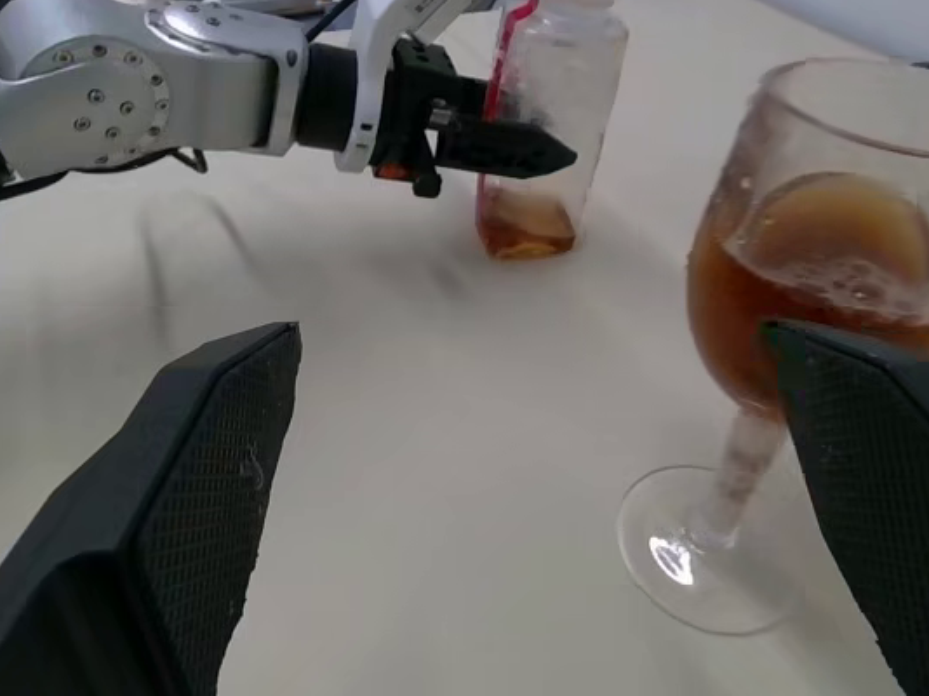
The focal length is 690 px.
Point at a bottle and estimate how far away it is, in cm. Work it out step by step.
Location: (550, 122)
Opposite edges: (490, 96), (608, 118)
Span in the image = √((608 − 490)² + (118 − 96)²) = 120 px
Physical span ≈ 6.4 cm
Distance from the camera = focal length × physical span ÷ span in the image = 690 × 6.4 ÷ 120 = 36.8 cm
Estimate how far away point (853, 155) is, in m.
0.152
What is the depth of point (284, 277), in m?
0.372
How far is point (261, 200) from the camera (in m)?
0.435
